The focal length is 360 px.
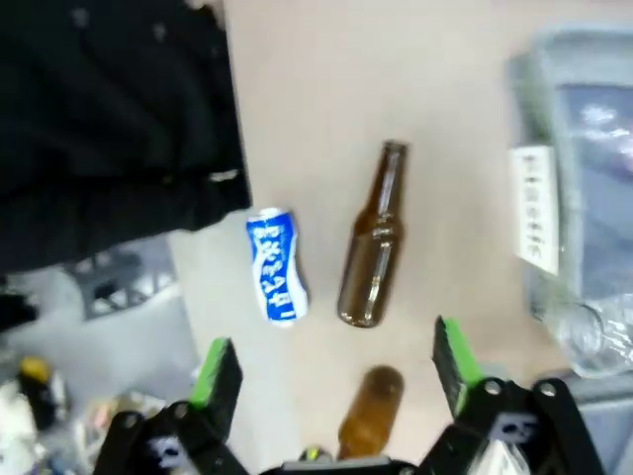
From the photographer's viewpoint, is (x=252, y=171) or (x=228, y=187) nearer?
(x=252, y=171)

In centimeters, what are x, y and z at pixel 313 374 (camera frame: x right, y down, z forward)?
(-0.7, 17.6, 46.0)

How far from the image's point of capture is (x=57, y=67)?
245mm

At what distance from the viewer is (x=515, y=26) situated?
28.4 centimetres

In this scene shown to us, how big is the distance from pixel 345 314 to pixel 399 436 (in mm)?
220

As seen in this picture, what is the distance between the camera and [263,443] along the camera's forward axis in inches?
69.78

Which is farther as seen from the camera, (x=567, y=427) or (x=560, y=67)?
(x=560, y=67)

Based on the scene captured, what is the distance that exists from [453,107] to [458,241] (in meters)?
0.140

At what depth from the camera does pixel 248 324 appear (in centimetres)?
159.6

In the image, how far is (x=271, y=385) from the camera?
64.35 inches

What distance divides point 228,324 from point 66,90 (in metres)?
1.491

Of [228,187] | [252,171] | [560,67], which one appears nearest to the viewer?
[560,67]

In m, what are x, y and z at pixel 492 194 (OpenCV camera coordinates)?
(0.177, -0.050, 0.334)

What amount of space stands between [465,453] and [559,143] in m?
0.233

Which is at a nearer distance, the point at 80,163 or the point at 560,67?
the point at 560,67

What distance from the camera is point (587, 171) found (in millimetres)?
285

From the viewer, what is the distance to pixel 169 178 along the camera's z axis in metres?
0.449

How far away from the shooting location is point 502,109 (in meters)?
0.311

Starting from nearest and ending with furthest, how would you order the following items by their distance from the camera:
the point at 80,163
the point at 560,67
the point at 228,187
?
1. the point at 560,67
2. the point at 80,163
3. the point at 228,187

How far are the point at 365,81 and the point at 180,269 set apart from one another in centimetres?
154.9

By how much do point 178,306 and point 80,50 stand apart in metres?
1.660

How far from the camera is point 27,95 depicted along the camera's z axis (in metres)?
0.229

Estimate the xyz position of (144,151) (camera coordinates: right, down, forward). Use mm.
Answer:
(-207, -109, 385)
